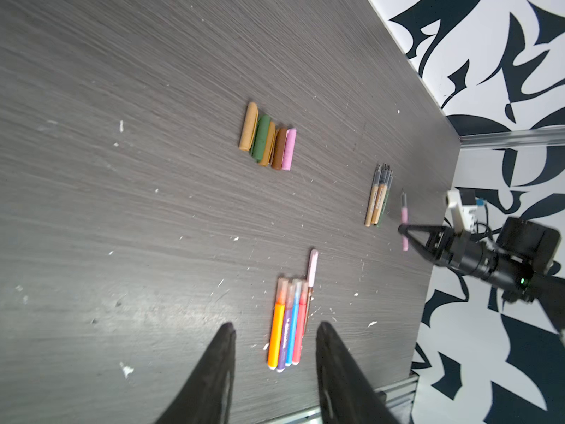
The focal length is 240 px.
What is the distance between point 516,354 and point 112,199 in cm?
94.6

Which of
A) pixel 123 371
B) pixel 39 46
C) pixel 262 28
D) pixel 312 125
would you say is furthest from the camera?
pixel 312 125

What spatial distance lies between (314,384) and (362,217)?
0.319m

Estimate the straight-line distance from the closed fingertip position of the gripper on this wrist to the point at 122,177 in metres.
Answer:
0.227

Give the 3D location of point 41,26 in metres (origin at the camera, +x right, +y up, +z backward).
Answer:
(-0.203, 0.145, -0.186)

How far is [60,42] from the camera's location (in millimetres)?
194

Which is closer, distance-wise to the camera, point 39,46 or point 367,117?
point 39,46

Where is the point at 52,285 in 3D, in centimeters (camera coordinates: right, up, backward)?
(-21.4, -6.3, -21.5)

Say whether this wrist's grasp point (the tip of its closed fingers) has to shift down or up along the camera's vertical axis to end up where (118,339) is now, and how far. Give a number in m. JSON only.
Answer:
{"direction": "down", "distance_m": 0.081}

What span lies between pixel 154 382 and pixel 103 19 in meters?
0.366

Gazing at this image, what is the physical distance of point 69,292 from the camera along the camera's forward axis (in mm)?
223

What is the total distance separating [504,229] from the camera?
0.444 metres

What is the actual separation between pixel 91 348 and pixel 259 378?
0.794ft

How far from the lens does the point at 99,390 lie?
0.820ft

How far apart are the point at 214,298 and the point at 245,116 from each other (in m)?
0.229

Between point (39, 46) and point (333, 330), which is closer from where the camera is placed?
point (333, 330)

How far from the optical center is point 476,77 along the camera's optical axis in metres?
0.580

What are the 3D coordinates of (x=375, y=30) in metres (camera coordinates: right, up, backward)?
(0.179, 0.329, -0.453)

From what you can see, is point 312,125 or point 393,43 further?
point 393,43

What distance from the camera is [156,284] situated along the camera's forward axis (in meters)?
0.270

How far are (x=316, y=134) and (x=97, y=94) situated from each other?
292mm

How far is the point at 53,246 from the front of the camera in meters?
0.211

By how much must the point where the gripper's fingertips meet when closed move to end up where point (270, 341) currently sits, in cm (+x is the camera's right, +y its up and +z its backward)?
(-1.5, -14.4, -28.8)

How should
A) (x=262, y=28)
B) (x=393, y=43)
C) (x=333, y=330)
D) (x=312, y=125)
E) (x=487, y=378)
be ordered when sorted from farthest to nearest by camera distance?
(x=487, y=378)
(x=393, y=43)
(x=312, y=125)
(x=262, y=28)
(x=333, y=330)

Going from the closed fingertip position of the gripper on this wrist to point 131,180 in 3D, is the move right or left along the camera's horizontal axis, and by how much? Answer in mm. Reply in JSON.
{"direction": "left", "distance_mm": 154}

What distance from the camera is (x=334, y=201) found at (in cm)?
44.0

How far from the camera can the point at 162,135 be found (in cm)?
25.3
